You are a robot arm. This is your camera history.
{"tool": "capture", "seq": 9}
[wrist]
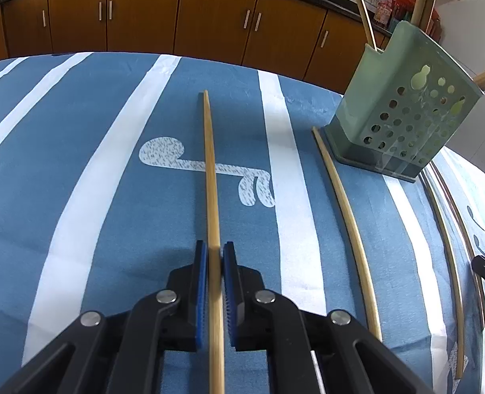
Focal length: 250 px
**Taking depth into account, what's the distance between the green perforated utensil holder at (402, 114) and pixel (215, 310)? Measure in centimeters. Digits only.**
20.2

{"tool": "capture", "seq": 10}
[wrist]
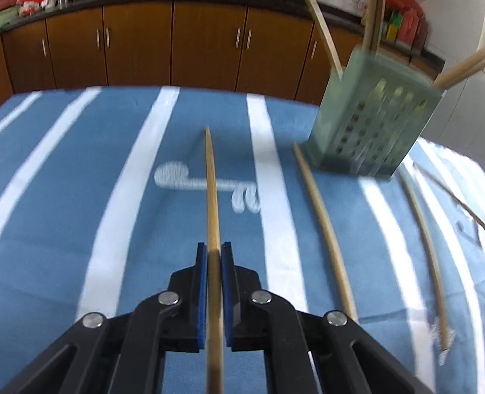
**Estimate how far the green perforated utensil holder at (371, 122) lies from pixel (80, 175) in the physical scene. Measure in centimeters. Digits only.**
28.9

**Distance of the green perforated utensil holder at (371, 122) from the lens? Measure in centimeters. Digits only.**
21.5

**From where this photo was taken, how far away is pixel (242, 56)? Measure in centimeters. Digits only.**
114.5

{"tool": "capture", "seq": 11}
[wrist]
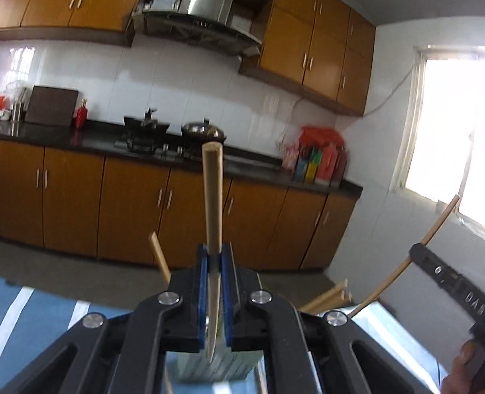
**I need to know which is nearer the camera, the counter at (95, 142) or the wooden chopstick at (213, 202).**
wooden chopstick

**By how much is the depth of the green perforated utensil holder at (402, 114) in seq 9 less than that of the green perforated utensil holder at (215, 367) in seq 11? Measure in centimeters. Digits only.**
13.1

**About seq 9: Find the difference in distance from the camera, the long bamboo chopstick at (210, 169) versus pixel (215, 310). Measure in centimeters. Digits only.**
5.4

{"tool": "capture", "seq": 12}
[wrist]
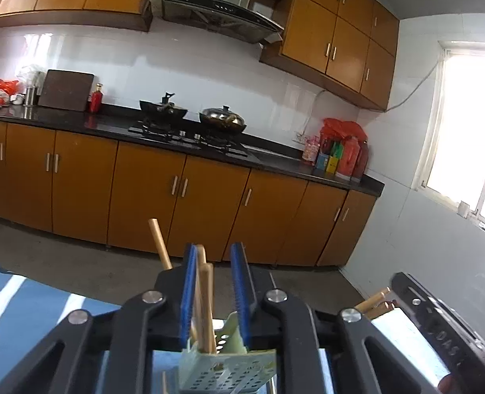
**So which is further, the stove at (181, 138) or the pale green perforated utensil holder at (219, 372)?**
stove

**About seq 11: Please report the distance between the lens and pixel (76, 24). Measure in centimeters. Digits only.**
92.9

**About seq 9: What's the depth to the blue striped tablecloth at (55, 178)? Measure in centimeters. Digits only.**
12.5

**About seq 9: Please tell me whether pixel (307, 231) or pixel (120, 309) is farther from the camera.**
pixel (307, 231)

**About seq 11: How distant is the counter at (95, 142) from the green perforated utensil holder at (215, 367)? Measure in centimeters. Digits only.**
134.0

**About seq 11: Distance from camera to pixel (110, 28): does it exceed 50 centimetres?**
Yep.

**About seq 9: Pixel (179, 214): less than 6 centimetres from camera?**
Nope.

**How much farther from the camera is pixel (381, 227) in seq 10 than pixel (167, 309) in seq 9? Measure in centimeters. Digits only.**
15.6

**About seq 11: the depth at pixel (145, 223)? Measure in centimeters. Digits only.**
133.2

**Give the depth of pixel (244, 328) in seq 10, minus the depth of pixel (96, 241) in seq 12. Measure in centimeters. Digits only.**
-119.9

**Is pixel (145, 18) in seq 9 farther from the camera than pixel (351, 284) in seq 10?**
Yep.

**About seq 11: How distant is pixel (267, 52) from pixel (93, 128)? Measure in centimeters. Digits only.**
134.7

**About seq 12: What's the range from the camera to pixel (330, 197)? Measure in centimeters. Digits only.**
160.4

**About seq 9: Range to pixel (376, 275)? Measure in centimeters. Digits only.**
14.4

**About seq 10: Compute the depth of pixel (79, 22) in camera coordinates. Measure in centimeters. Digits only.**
80.1

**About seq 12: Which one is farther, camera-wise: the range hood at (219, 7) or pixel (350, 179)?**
pixel (350, 179)

